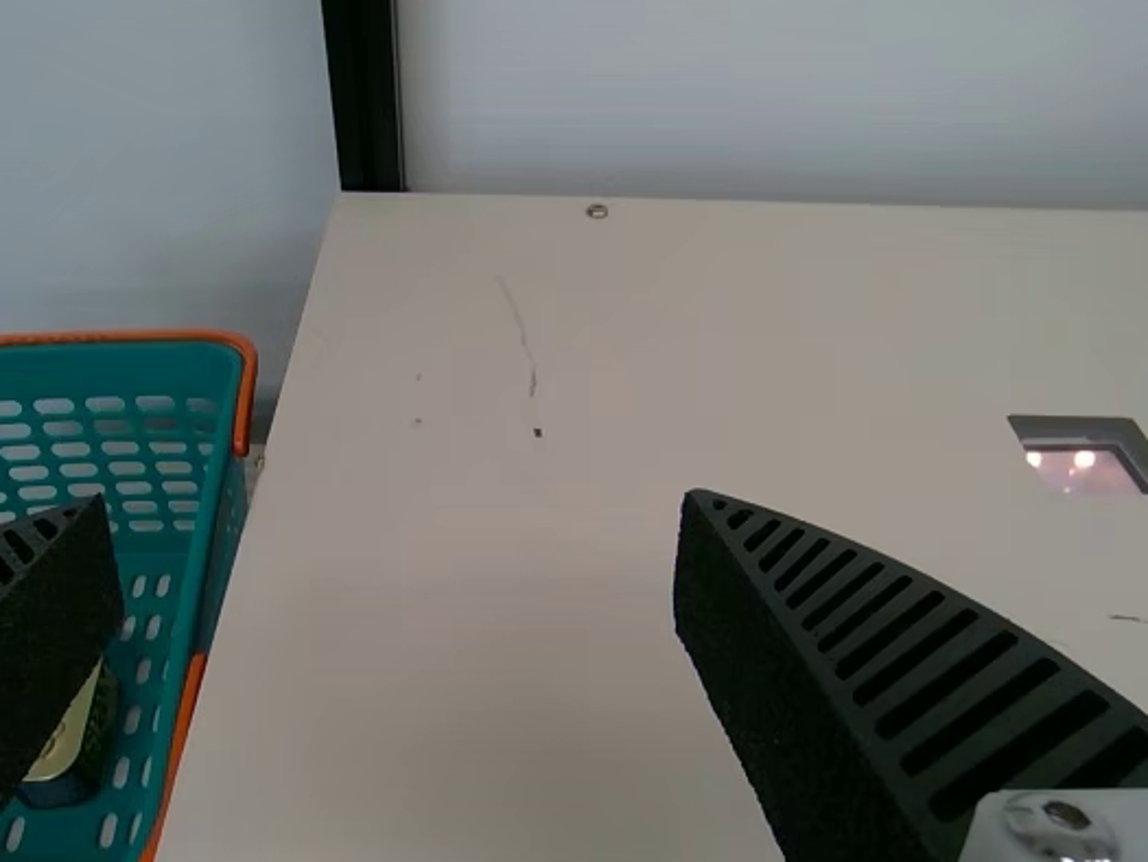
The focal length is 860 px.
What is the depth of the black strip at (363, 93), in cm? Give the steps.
Physical size ≈ 3.9 cm
Edges: (331, 95), (397, 91)
Size in pixels = sqrt((397 - 331)^2 + (95 - 91)^2) = 66 px
Depth = focal length * physical size / size in pixels = 860 * 3.9 / 66 = 50.8 cm
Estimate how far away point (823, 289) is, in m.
0.49
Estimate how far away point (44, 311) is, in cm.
68.7
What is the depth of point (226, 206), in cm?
61.2
